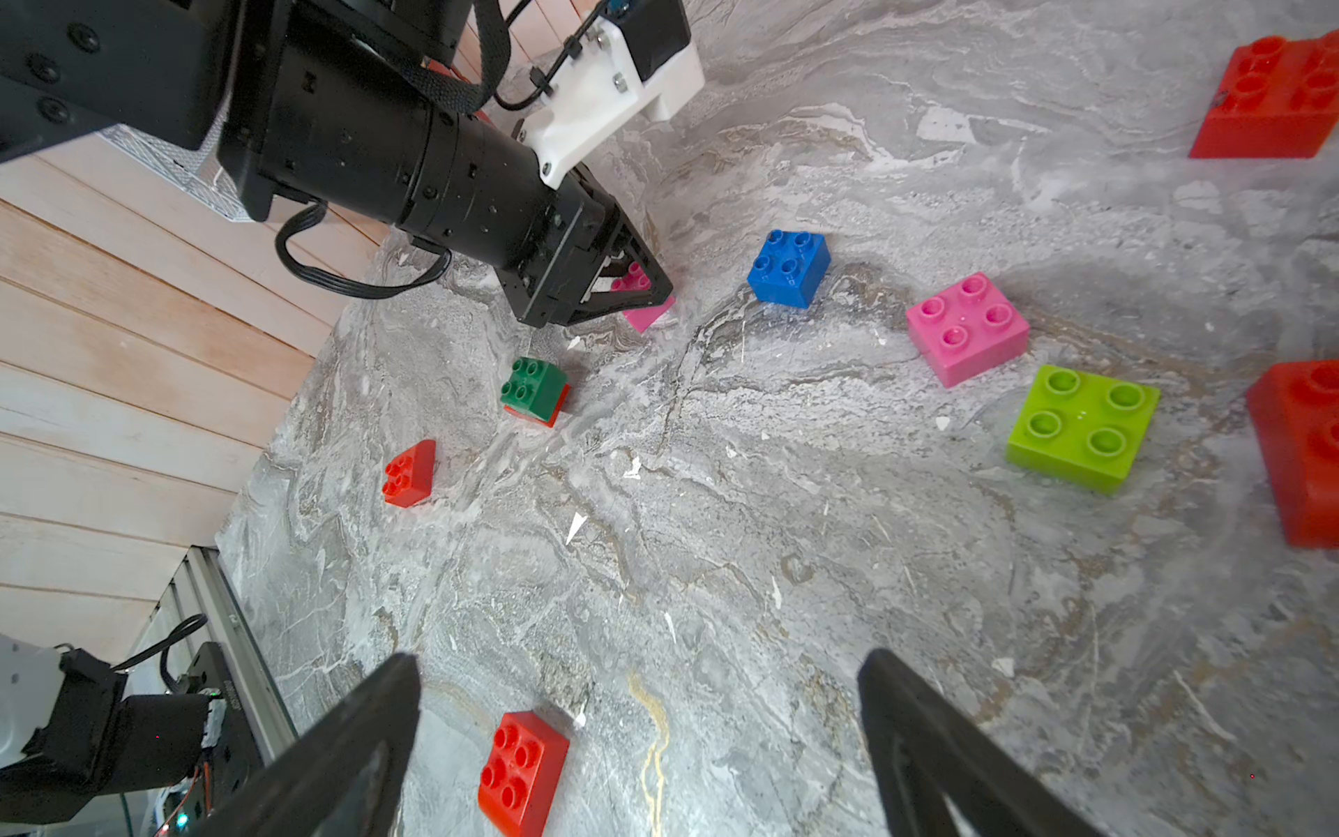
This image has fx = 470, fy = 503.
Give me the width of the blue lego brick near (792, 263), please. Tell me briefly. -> The blue lego brick near (792, 263) is roughly 3.9 cm across.
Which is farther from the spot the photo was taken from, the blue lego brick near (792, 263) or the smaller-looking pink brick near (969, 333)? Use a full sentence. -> Between the blue lego brick near (792, 263) and the smaller-looking pink brick near (969, 333), the one lying at greater depth is the blue lego brick.
